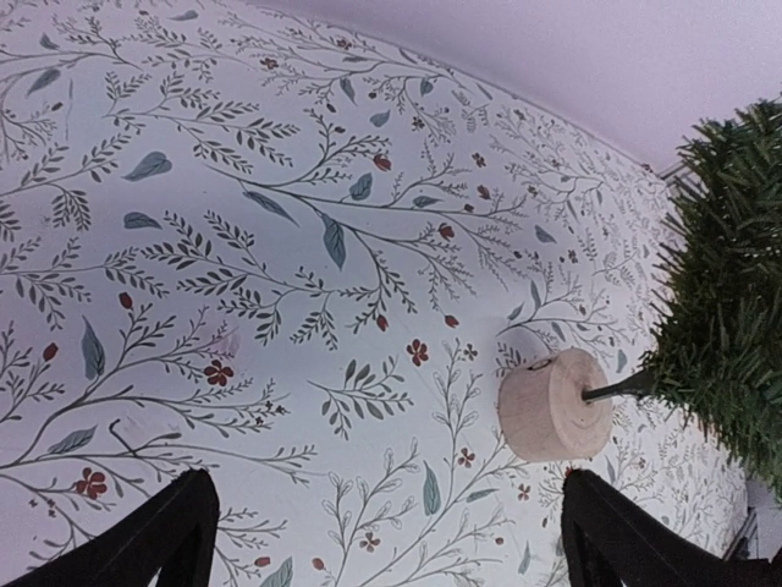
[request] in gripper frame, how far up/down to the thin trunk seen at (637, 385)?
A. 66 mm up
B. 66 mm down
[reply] B
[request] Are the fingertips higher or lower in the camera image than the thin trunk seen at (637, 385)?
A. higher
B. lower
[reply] B
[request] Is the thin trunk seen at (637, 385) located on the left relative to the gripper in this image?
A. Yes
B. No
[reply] B
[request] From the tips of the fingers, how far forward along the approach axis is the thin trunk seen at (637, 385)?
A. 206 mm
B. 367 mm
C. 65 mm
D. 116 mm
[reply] D
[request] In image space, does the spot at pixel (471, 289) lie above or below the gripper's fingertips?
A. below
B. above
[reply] B
